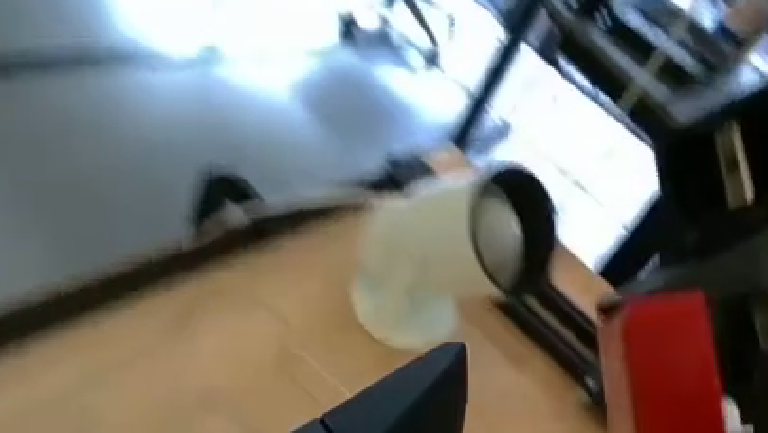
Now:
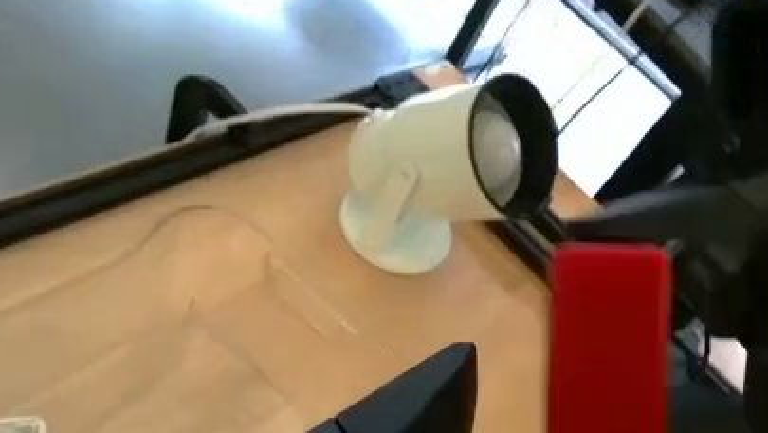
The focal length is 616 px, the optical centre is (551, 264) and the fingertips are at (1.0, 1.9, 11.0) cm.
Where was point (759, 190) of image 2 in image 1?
[725, 264]
